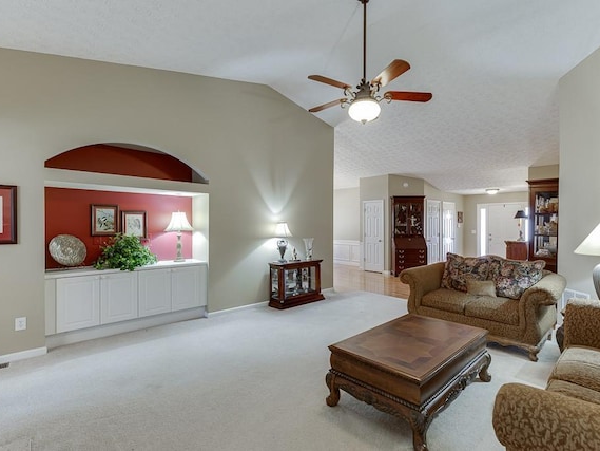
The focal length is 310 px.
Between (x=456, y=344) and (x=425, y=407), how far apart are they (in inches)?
24.9

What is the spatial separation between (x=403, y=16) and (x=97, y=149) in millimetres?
3896

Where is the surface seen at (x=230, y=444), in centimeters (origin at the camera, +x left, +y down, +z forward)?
(43, 135, 191)

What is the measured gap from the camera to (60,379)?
8.96 ft

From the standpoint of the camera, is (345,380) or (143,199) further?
(143,199)

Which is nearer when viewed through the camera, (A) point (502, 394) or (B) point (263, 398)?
(A) point (502, 394)

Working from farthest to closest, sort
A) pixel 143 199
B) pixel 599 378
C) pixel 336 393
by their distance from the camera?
pixel 143 199, pixel 336 393, pixel 599 378

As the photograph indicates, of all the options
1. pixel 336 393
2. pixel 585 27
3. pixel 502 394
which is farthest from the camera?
pixel 585 27

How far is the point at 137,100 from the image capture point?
3.82 m

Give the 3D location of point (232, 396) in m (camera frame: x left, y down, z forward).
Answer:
(0.53, 1.34, 2.43)

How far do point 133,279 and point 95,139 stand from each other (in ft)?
5.56

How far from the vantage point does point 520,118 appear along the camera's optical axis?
4.79 meters

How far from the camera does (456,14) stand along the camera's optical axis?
3.12 m

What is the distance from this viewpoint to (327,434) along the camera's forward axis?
1981mm

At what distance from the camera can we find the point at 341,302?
17.1 feet

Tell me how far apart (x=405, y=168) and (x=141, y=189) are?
19.5 ft

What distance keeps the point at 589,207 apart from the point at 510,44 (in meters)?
2.01

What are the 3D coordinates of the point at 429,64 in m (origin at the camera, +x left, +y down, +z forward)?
(-1.70, -2.09, 3.99)

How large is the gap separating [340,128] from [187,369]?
4931mm

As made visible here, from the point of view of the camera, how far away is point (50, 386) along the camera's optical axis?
2.63 m

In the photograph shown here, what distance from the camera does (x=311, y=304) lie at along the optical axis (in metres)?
5.11

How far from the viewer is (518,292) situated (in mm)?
3324

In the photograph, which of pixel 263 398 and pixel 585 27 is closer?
pixel 263 398
